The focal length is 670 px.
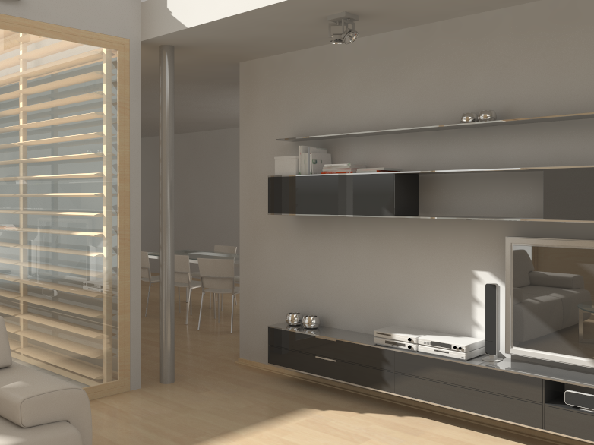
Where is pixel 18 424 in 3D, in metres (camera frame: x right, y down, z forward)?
(-1.28, 0.92, 3.06)

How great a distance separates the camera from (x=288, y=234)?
18.5ft

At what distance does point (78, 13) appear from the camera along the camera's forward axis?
15.5ft

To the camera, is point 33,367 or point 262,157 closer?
point 33,367

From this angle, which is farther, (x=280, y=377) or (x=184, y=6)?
(x=280, y=377)

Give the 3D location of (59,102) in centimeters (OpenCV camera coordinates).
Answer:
(-167, -84, 465)

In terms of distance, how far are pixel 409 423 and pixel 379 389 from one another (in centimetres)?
31

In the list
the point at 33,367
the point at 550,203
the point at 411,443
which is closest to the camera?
the point at 550,203

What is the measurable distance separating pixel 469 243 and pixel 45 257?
2.90 meters

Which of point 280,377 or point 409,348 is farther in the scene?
point 280,377

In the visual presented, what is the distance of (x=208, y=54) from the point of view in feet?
18.5

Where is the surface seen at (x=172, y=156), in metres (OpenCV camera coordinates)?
(-0.99, -0.53, 5.33)

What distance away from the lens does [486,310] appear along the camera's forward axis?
4.34 metres

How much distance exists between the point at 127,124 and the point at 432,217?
238 centimetres

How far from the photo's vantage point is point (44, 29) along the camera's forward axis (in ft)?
14.9

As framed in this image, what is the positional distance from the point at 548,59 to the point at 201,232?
8.82m

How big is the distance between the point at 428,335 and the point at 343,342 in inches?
25.0

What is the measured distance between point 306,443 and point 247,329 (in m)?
2.00

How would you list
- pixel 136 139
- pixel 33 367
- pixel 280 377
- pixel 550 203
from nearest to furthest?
pixel 550 203, pixel 33 367, pixel 136 139, pixel 280 377

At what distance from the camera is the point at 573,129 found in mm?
4081

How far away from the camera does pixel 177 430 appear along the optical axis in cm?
430

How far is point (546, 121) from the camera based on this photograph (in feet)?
13.7

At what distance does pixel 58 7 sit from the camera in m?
4.62
